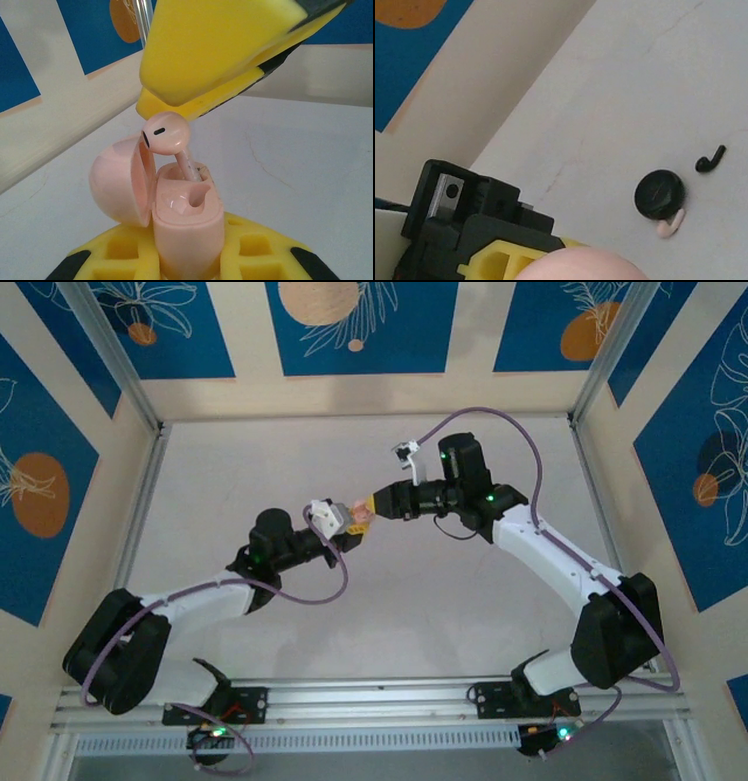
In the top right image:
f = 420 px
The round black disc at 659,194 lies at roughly 0.377m from the camera.
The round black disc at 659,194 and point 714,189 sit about 0.048m from each other.
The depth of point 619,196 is 0.435m.
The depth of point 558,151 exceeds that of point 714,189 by 0.183m.
